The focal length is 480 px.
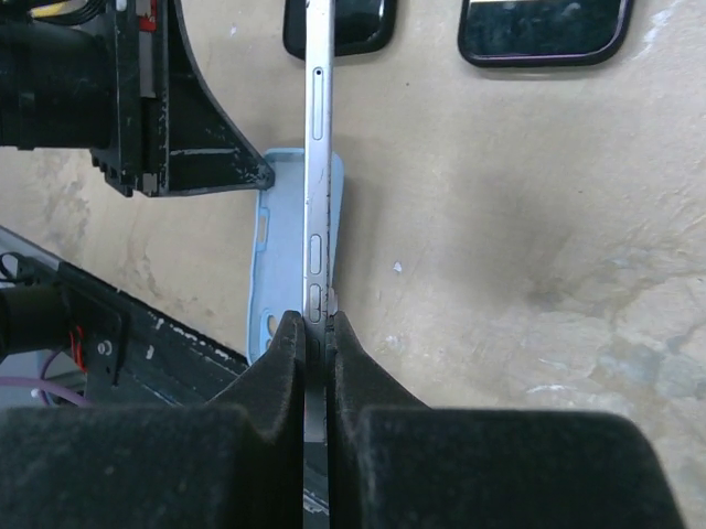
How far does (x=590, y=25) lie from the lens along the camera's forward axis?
8.52 inches

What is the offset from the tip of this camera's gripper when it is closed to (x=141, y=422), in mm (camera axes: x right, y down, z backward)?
(-4, -6, 116)

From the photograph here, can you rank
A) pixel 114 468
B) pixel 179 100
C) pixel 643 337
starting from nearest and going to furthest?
1. pixel 114 468
2. pixel 643 337
3. pixel 179 100

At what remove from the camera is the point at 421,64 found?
0.878ft

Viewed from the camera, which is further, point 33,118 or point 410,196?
point 410,196

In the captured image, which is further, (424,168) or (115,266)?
(115,266)

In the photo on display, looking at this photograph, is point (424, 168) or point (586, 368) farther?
point (424, 168)

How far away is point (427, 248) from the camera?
270 mm

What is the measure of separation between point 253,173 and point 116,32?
10.8 centimetres

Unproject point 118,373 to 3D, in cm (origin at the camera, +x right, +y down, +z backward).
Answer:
(-21.1, 9.8, -41.4)

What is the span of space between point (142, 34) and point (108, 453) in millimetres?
235

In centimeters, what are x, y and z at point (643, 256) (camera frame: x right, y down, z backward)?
(12.8, -0.4, -21.9)

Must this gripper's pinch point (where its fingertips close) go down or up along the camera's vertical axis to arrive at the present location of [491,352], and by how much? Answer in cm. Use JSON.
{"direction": "down", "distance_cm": 2.8}

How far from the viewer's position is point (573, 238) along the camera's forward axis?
23.3 cm

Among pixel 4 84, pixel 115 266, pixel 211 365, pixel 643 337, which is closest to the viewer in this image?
pixel 4 84

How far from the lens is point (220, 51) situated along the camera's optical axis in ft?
1.133

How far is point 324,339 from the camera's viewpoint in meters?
0.117

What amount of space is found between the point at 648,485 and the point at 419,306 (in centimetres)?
24.2

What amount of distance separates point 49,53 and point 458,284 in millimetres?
224

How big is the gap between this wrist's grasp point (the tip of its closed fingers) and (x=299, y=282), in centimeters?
15.9

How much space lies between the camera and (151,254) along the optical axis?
0.396 meters

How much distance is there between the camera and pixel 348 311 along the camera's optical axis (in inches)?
11.75

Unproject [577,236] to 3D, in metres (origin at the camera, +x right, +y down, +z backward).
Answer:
(0.105, -0.013, -0.232)

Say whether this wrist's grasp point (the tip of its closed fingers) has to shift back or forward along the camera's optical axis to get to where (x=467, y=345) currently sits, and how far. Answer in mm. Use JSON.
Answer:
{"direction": "forward", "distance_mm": 112}

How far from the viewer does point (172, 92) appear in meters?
0.246

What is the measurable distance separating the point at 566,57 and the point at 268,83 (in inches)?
7.34

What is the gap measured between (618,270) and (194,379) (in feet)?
0.978
